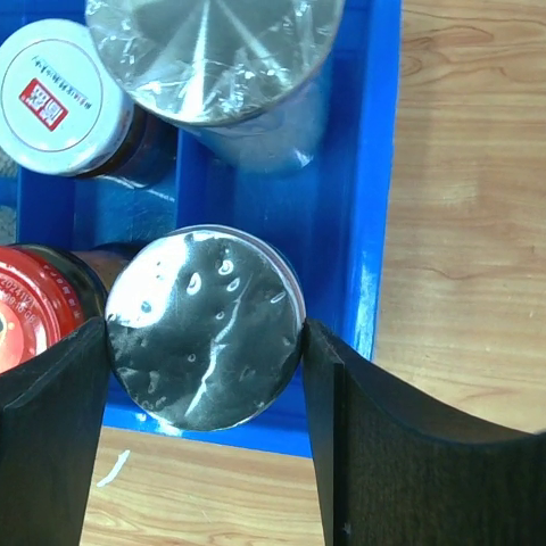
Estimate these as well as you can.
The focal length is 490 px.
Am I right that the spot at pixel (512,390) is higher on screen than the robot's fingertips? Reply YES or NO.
NO.
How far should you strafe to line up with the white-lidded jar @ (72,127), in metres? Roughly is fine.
That's 0.06 m to the left.
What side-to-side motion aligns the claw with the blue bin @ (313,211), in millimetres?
Around 55 mm to the right.
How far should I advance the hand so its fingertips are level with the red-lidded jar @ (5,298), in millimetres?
It's 15 mm.
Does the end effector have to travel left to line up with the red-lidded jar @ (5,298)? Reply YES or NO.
YES.
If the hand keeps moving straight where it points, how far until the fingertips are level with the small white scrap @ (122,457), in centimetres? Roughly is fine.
Approximately 3 cm.
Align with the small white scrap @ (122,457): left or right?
Confirmed: left.
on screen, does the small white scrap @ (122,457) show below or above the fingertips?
In the image, the small white scrap @ (122,457) is below the fingertips.
